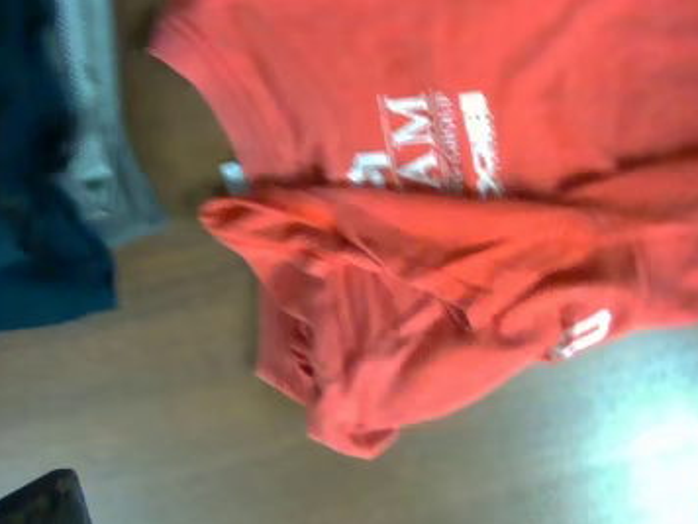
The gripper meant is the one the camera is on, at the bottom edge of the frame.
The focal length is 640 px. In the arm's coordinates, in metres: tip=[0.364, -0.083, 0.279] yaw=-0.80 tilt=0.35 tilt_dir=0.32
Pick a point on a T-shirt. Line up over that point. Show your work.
T-shirt: at (589, 128)
Where the gripper would land: (325, 268)
Gap right in the image ≈ 0.162 m
Gap up in the image ≈ 0.082 m
Image right, in the arm's axes = (cos(yaw), sin(yaw)) = (cos(-0.80), sin(-0.80)) = (0.697, -0.717)
Image up, in the arm's axes = (-sin(yaw), cos(yaw)) = (0.717, 0.697)
Move = gap right · image right + gap up · image up = 0.162 · (0.697, -0.717) + 0.082 · (0.717, 0.697) = (0.172, -0.059) m
Target = tip + move = (0.364, -0.083) + (0.172, -0.059) = (0.536, -0.142) m
Distance to move = √(0.172² + (-0.059)²) = 0.182 m
Lined up already (within 0.02 m)? 0.182 ≥ 0.02, so no
